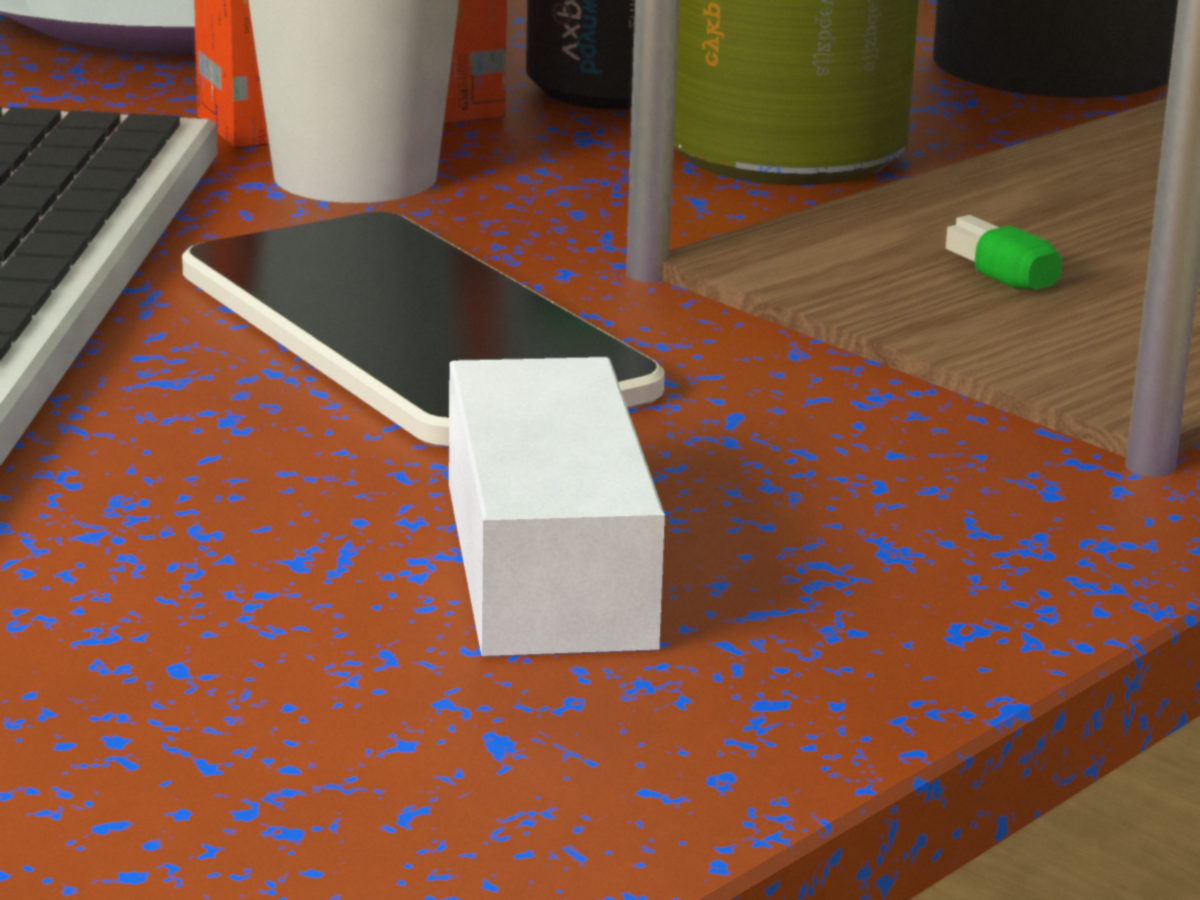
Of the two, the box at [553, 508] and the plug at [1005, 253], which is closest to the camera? the box
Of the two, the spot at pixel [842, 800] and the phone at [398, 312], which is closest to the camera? the spot at pixel [842, 800]
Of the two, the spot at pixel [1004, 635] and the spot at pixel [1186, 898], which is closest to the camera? the spot at pixel [1004, 635]
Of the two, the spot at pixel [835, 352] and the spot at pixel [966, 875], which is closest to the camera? the spot at pixel [835, 352]
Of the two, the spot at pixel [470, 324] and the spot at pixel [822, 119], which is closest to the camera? the spot at pixel [470, 324]
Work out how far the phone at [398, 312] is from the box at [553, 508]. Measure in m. 0.182 metres
